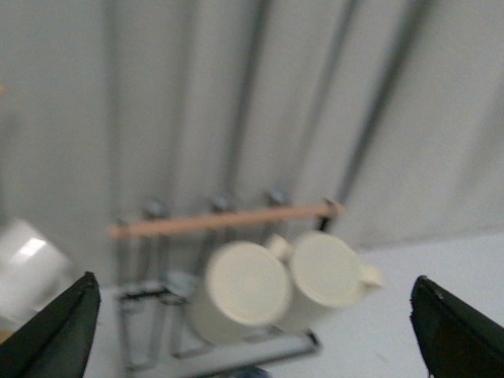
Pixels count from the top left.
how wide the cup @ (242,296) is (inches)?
2.8
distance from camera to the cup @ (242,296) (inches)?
13.5
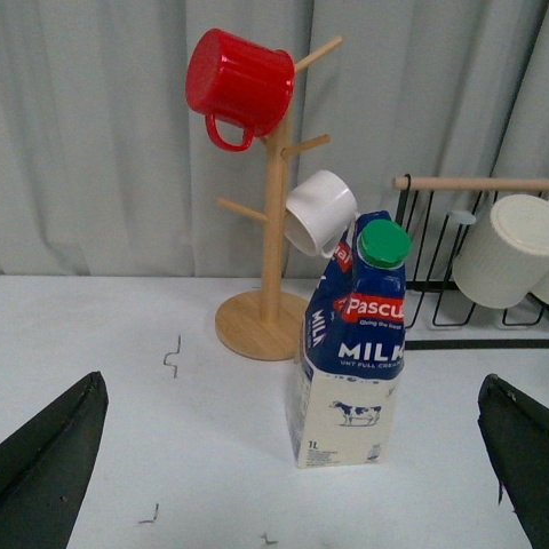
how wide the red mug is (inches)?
3.5
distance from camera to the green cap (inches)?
11.1
